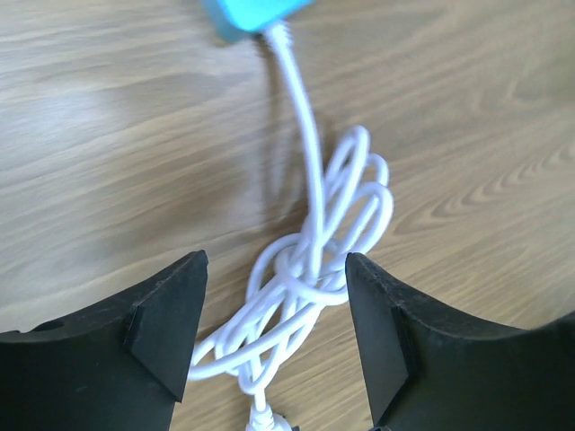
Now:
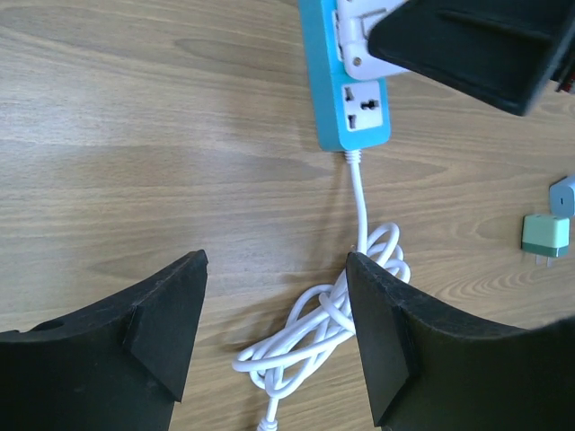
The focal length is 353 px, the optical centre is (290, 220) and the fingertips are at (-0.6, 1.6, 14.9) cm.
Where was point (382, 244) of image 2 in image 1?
[348, 167]
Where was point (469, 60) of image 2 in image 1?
out of view
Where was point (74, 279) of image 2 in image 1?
out of view
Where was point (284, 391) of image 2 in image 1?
[261, 379]
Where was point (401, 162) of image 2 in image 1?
[363, 24]
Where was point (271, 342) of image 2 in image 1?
[231, 325]
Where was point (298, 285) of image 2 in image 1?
[253, 246]
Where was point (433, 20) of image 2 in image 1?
out of view
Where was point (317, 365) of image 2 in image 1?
[295, 347]
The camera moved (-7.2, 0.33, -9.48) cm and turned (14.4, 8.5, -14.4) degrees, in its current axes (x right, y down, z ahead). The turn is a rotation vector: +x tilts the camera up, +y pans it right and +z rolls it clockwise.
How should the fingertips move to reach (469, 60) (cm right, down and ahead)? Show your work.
In image 1: out of view, so can't triangulate
Depth by eye ≈ 13.1 cm
Right of the camera ≈ 6.8 cm
Down from the camera ≈ -6.0 cm
Offset = (right, down, depth) − fingertips = (6.8, -6.0, 13.1) − (-0.6, 1.6, 14.9) = (7.4, -7.6, -1.8) cm
Between the fingers? no
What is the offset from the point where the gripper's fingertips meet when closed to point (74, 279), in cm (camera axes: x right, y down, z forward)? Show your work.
In image 1: out of view, so can't triangulate
Depth by eye ≈ 22.4 cm
Right of the camera ≈ -13.9 cm
Down from the camera ≈ 3.8 cm
Offset = (right, down, depth) − fingertips = (-13.9, 3.8, 22.4) − (-0.6, 1.6, 14.9) = (-13.3, 2.2, 7.5) cm
Between the fingers? no
